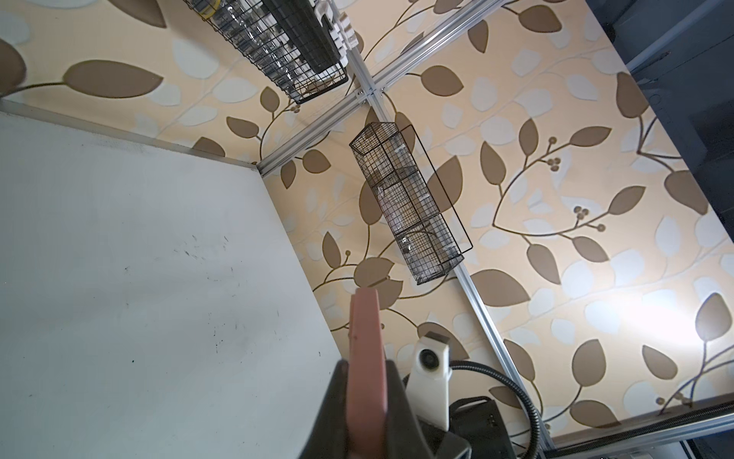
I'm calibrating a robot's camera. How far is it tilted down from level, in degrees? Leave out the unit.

16

